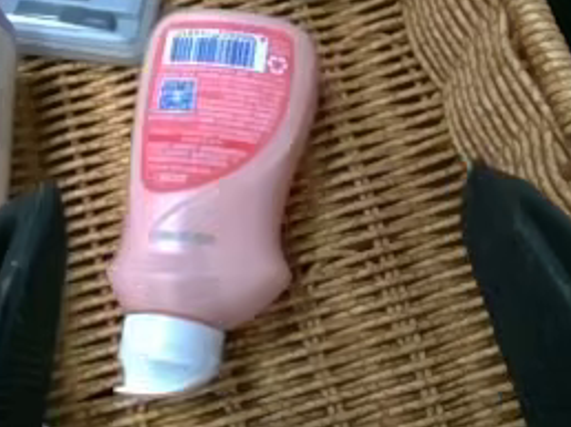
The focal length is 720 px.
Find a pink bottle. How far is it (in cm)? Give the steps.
Location: (226, 100)
Endpoints: (182, 390), (239, 14)
Size in the image = √((239 − 182)² + (390 − 14)²) = 380 px
True size ≈ 11.0 cm
Depth = focal length × true size / size in the image = 720 × 11.0 / 380 = 20.8 cm
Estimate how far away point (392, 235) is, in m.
0.226
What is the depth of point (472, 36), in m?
0.203
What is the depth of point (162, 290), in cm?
19.9
